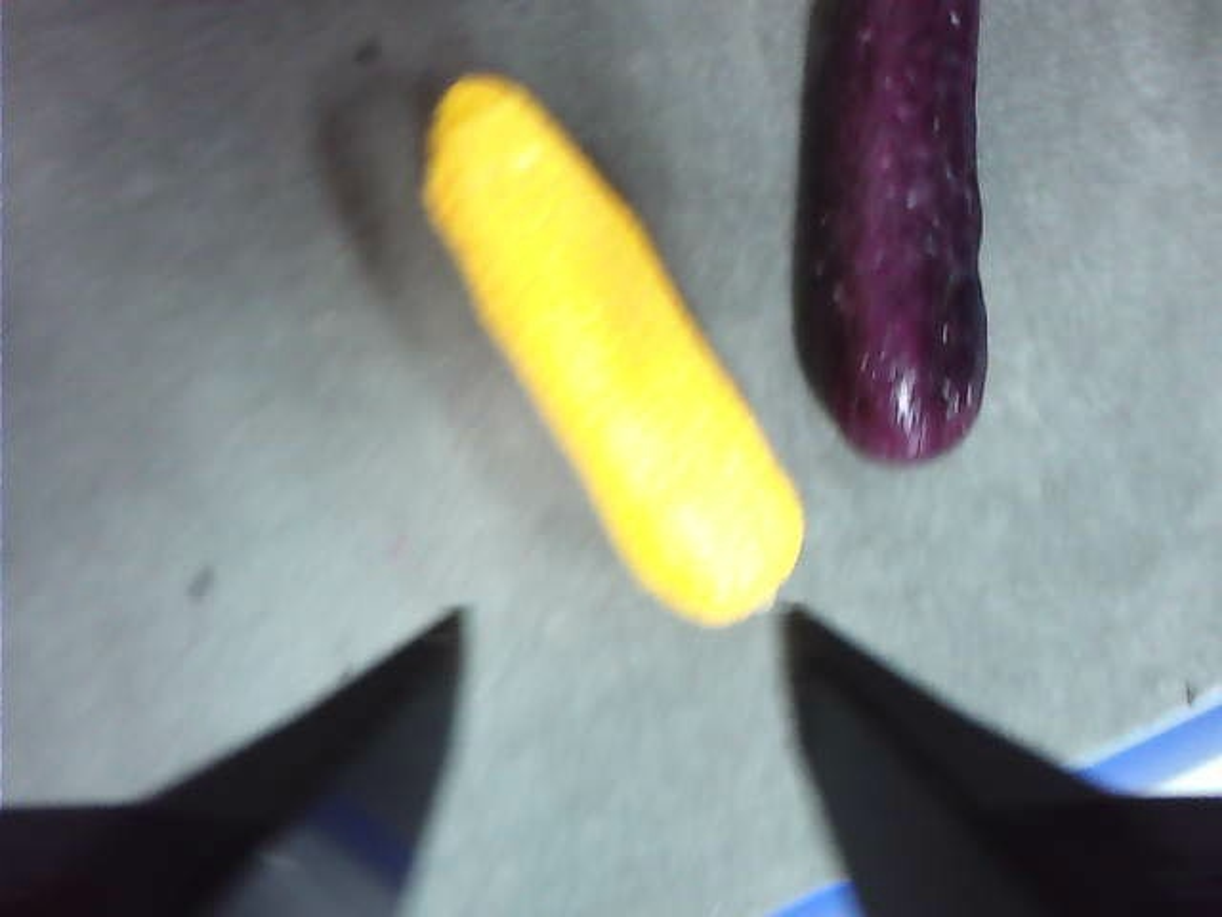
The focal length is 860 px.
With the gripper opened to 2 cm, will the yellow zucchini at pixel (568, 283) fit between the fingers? No.
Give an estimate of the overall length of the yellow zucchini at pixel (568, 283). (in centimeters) Approximately 13.4 cm.
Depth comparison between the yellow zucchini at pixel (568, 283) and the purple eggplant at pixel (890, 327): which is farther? The purple eggplant.
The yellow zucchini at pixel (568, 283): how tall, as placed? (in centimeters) Approximately 3.9 cm.
